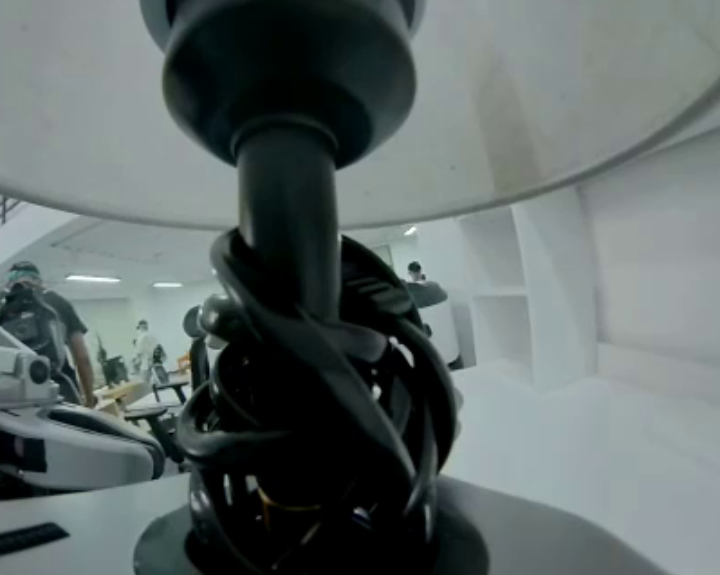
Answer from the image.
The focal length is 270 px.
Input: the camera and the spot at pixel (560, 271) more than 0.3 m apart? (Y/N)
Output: Y
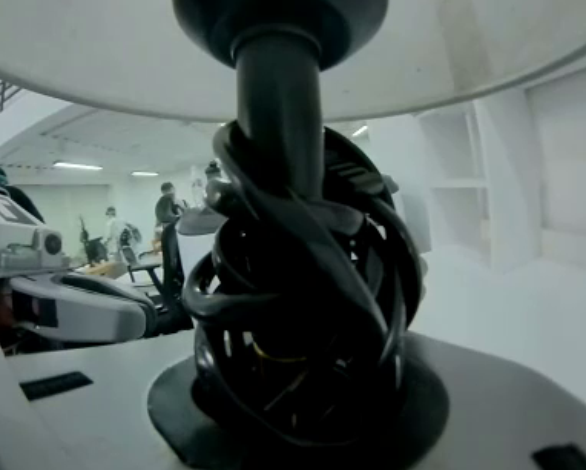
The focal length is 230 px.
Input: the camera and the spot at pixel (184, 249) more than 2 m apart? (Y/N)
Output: N
